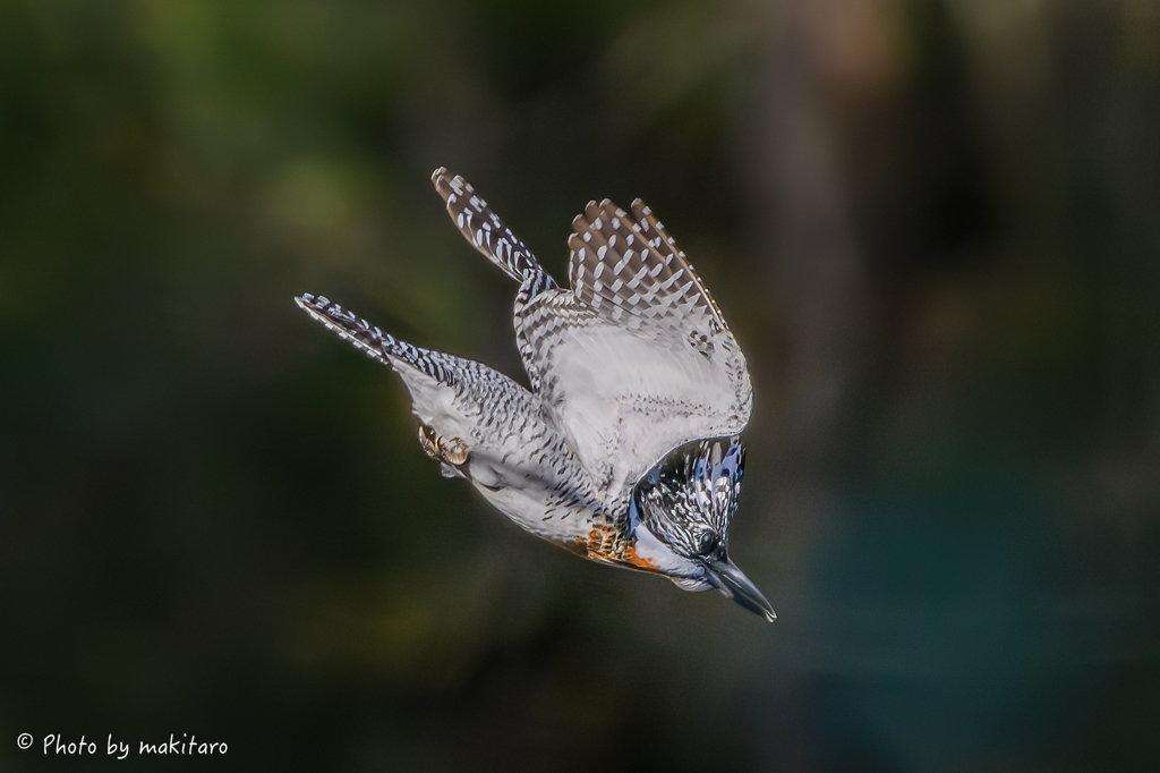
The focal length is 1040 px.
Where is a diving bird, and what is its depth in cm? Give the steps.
Position in the image: (591, 397)
Endpoints: (432, 178), (773, 617)
Size in the image = sqrt((773 - 432)^2 + (617 - 178)^2) = 556 px
Actual size: about 38.0 cm
Depth = focal length * actual size / size in the image = 1040 * 38.0 / 556 = 71.1 cm
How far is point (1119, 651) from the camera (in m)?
0.95
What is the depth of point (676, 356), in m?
0.69
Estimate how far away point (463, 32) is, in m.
0.89
